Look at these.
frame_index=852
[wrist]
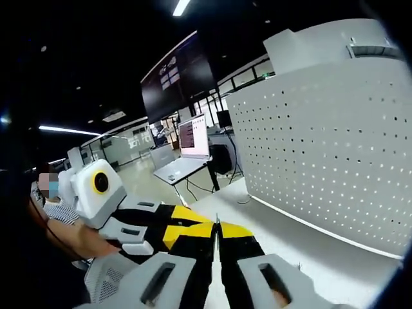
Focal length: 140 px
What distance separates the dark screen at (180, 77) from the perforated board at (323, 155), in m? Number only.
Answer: 0.65
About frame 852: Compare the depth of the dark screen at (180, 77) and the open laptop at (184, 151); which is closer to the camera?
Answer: dark screen
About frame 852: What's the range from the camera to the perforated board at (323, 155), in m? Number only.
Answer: 0.20
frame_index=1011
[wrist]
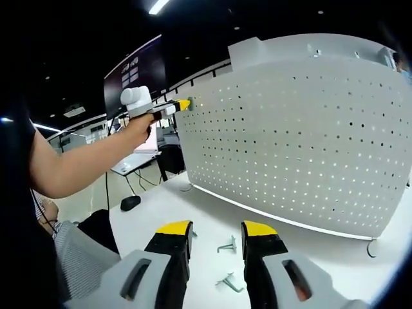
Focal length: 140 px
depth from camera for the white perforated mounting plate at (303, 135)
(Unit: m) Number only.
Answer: 0.21
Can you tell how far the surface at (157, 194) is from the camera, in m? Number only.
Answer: 0.53
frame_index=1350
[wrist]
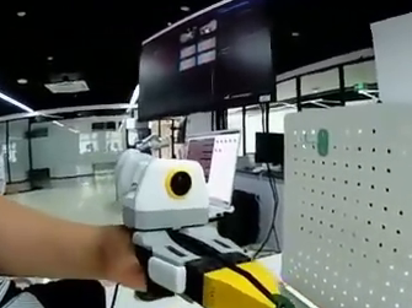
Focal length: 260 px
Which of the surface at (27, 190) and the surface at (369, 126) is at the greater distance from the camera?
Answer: surface at (27, 190)
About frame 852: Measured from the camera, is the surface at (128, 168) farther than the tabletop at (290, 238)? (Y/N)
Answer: Y.
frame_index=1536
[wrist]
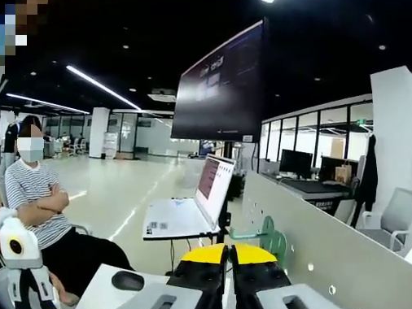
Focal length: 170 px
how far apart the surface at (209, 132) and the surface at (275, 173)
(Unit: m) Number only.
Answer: 2.50
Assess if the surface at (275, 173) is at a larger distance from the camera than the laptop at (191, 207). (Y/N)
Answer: Y.
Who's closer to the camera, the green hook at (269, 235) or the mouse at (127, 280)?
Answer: green hook
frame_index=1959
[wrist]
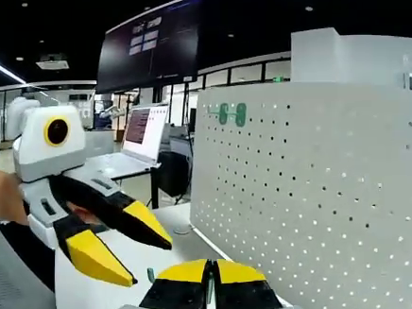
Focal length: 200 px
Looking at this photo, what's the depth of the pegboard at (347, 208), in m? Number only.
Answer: 0.20
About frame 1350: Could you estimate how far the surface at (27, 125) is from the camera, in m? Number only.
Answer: 5.00
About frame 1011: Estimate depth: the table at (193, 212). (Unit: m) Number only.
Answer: 0.41
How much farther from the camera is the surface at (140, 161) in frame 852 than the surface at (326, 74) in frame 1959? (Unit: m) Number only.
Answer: 2.84
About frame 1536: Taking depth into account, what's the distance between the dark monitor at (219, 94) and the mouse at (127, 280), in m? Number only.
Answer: 0.61
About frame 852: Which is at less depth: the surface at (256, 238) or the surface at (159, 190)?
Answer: surface at (256, 238)
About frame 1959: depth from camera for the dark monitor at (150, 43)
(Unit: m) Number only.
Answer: 0.65
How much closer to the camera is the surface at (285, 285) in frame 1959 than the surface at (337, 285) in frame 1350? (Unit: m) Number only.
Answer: 0.08
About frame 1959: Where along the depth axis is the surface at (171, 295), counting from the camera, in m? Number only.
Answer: 0.06
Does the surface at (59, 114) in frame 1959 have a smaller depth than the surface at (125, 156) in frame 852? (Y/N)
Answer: Y.
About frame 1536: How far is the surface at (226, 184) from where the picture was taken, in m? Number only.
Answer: 0.55
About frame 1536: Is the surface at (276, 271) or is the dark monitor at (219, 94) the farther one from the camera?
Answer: dark monitor at (219, 94)
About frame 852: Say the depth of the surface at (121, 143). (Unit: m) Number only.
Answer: 4.76
